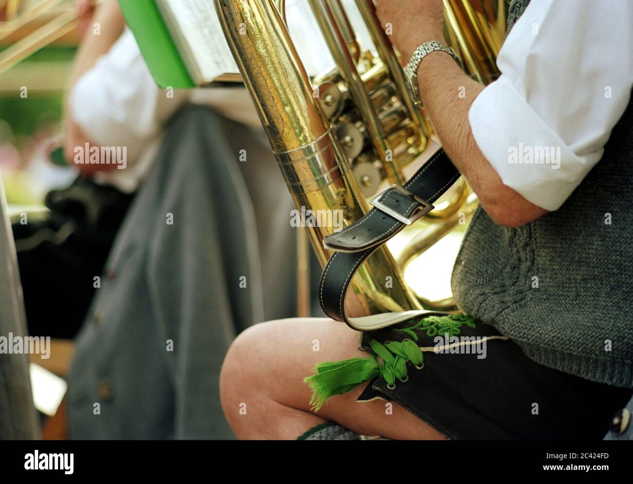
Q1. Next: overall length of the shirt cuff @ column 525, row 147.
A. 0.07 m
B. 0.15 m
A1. B. 0.15 m

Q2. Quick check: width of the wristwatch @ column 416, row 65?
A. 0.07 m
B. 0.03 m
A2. A. 0.07 m

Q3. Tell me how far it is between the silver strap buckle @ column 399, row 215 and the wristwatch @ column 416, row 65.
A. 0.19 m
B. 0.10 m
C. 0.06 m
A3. A. 0.19 m

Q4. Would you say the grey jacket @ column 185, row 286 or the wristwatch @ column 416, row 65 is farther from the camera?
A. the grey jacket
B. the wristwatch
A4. A. the grey jacket

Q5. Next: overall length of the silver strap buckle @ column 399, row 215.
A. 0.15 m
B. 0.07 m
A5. B. 0.07 m

